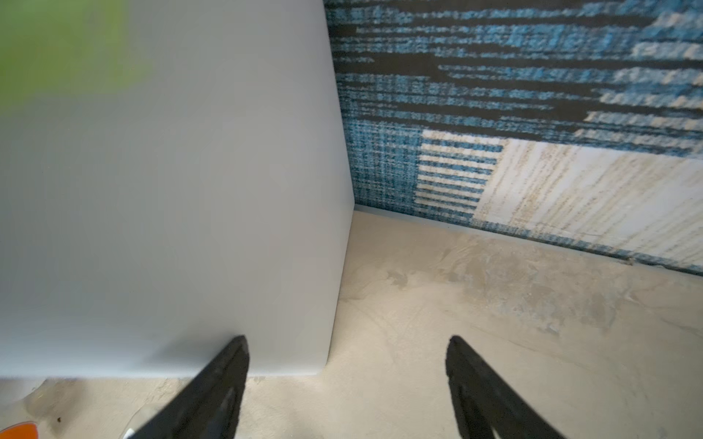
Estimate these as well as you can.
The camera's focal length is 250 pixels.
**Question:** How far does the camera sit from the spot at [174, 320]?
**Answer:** 7.5cm from the camera.

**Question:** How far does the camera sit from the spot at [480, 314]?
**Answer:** 23.5cm from the camera.

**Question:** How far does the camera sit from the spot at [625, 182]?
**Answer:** 19.8cm from the camera.

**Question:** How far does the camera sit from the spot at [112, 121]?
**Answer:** 5.7cm from the camera.

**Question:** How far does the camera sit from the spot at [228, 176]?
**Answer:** 9.2cm from the camera.

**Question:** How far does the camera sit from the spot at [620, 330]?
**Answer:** 21.2cm from the camera.

